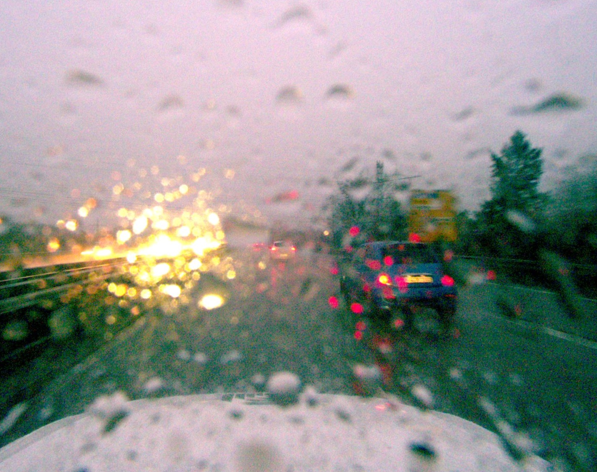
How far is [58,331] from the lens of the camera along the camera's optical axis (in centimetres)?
619

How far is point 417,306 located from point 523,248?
2212 centimetres

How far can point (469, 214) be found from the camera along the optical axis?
26.9 meters

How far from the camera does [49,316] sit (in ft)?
18.7

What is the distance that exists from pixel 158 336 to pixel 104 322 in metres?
1.84

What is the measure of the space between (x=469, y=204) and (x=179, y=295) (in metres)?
21.0

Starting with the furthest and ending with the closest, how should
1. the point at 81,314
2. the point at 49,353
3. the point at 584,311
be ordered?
the point at 584,311 > the point at 81,314 > the point at 49,353

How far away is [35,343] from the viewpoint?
552cm

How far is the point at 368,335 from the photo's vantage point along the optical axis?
6.92 meters

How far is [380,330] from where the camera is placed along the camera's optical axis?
6876 mm

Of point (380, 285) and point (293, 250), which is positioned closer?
point (380, 285)

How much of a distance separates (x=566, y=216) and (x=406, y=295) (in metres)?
14.4

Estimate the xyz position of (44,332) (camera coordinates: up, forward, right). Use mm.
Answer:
(-1468, 5923, -3937)

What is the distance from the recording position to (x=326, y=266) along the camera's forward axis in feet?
180

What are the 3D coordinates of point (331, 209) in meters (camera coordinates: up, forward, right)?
(3.46, 54.81, 3.90)

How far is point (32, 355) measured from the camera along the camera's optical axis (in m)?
5.24

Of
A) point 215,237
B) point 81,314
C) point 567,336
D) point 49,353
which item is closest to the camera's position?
point 49,353

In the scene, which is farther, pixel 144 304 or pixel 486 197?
pixel 486 197

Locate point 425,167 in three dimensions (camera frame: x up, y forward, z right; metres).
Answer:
(4.01, 25.66, 7.29)

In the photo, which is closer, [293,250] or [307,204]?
[293,250]

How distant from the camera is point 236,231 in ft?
174

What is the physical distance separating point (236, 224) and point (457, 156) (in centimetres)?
3219

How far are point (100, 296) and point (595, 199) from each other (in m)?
18.9
